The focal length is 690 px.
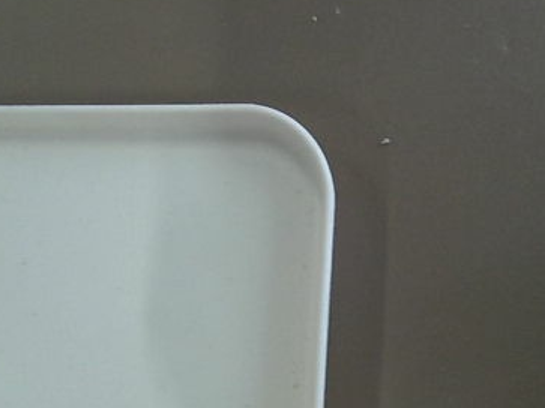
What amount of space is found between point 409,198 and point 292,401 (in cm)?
8.4

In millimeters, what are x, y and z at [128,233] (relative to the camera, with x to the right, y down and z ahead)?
(-56, 12, 275)

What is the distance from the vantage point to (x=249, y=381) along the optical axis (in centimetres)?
25.1

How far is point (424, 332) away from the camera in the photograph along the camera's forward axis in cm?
23.4

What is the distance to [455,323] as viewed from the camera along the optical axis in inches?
9.09

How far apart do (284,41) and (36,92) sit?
10.8 cm

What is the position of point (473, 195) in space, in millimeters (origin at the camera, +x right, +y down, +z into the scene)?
(69, -3, 234)

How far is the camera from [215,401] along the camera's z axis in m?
0.26

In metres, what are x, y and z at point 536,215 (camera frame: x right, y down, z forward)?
(0.088, 0.004, 0.226)

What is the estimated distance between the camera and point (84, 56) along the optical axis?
0.29 metres

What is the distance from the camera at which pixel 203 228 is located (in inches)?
10.40

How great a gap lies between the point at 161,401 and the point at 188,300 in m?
0.04

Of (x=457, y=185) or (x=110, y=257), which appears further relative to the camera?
(x=110, y=257)

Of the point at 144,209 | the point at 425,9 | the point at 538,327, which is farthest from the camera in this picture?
the point at 144,209

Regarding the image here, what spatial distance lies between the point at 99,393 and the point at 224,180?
0.318 ft

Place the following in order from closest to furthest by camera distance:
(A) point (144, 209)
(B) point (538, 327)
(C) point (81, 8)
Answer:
(B) point (538, 327) → (A) point (144, 209) → (C) point (81, 8)

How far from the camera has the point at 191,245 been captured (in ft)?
0.87

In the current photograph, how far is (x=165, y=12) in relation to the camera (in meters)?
0.28

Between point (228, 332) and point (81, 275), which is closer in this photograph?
point (228, 332)

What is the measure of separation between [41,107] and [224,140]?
0.266 feet

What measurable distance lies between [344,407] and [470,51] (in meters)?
0.13

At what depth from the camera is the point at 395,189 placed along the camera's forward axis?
24.3 centimetres
